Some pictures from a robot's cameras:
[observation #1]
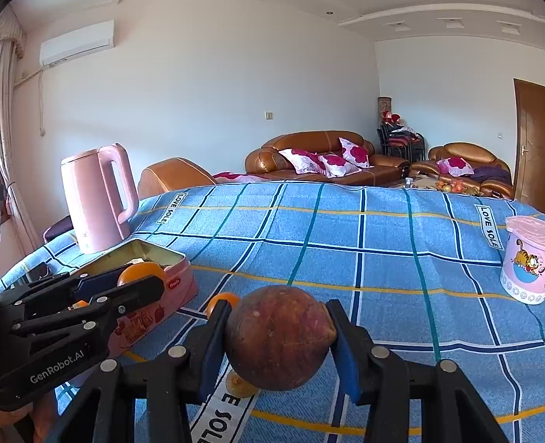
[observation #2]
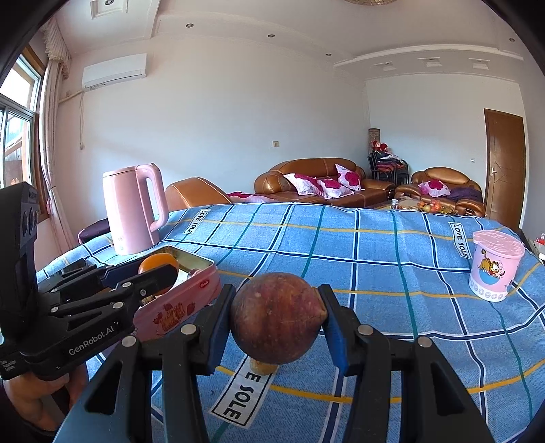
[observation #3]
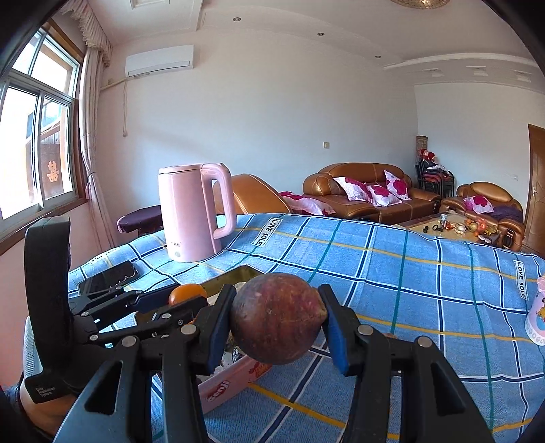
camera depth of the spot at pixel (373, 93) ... 2.6 metres.
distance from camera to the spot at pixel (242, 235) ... 0.5 metres.
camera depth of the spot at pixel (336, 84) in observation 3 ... 2.3 metres.
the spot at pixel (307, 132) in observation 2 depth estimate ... 2.9 metres.
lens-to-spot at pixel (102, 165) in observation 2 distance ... 1.6 metres.
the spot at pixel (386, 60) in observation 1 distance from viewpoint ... 3.3 metres.
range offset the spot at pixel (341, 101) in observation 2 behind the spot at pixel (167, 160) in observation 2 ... 1.2 metres.
